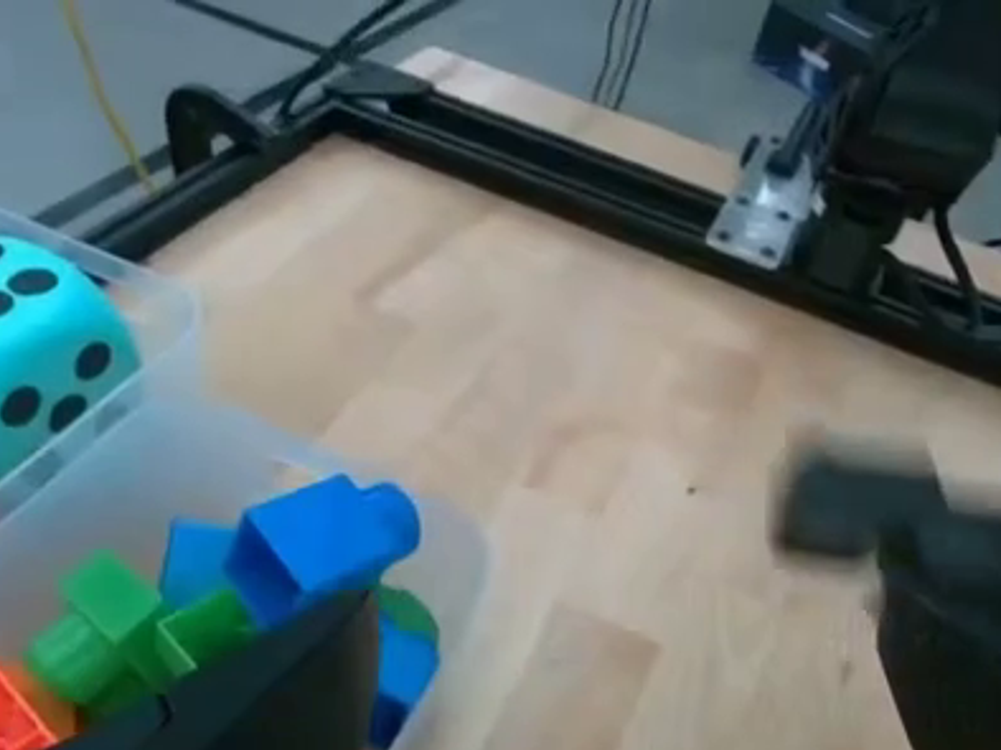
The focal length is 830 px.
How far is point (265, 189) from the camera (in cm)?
53.0
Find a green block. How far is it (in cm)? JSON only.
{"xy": [204, 631], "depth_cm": 25.3}
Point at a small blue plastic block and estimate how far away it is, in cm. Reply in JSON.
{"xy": [323, 537], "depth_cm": 24.2}
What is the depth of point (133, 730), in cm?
6.7
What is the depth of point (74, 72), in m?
2.237
